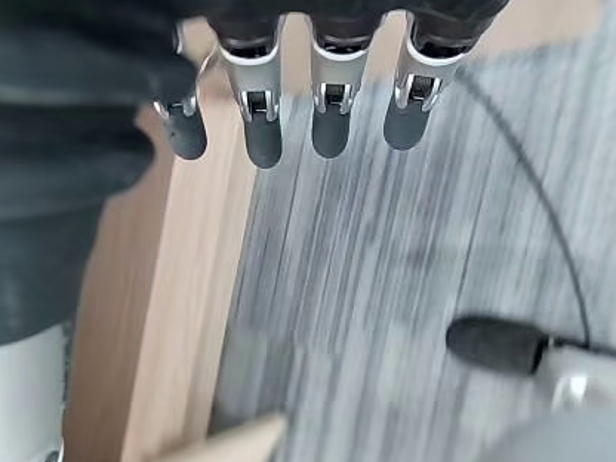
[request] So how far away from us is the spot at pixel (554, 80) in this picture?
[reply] 0.599m
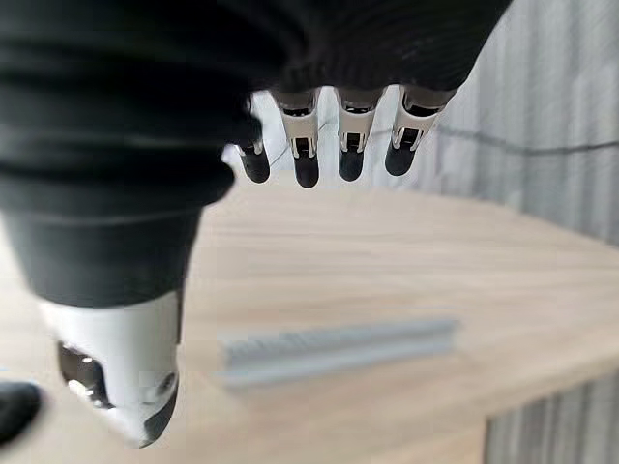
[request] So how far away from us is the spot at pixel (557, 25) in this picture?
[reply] 0.608m
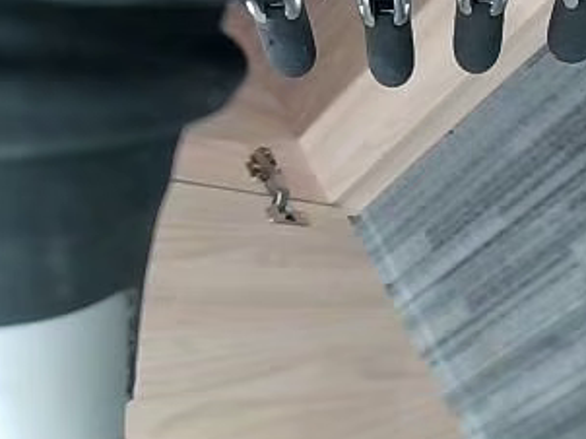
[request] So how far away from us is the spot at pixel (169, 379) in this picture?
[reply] 0.518m
